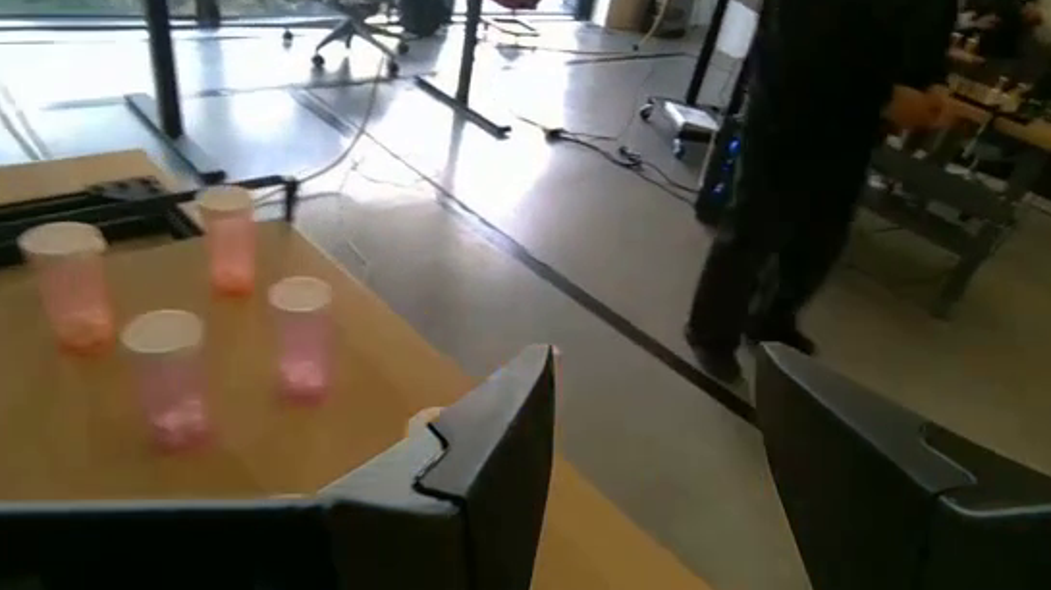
Query: With 12 o'clock as straight ahead, which is closer to the direction of the pink bottle near (64, 243) for a viewer at the camera looking where it looks: 3 o'clock or 9 o'clock?
Result: 9 o'clock
Query: Starting at the middle of the photo, does the path to the white cap near (162, 330) head away from or towards the left border?
Result: towards
